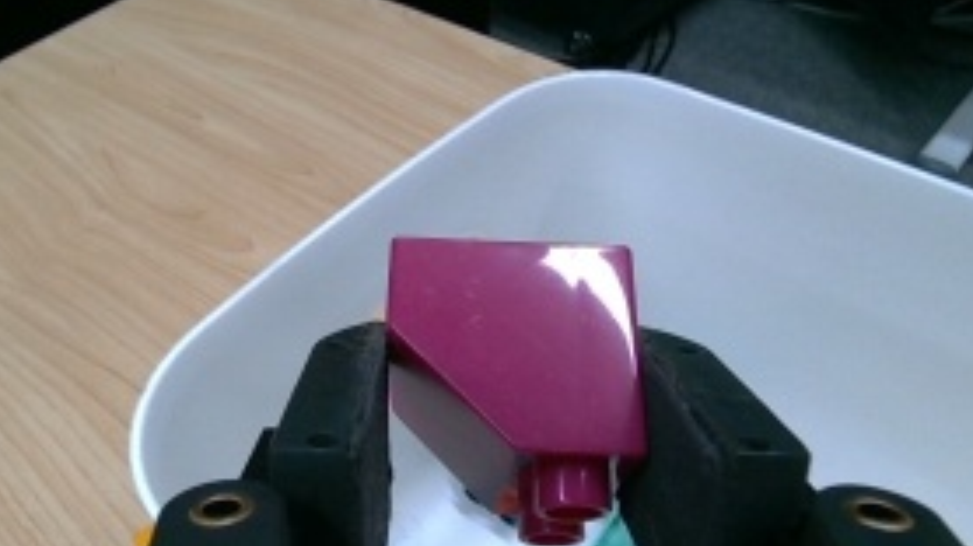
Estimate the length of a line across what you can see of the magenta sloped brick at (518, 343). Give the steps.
Real size ~ 3.7 cm
Edge pixels: (518, 243), (518, 519)
Size in the image = 519 - 243 = 276 px
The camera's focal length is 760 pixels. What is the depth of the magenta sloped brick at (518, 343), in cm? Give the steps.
Depth = focal length * real size / size in the image = 760 * 3.7 / 276 = 10.2 cm
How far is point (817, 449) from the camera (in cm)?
26.1
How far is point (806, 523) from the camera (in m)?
0.071
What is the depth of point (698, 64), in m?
1.633
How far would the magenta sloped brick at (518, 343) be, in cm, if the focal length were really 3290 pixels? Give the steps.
Depth = focal length * real size / size in the image = 3290 * 3.7 / 276 = 44.1 cm
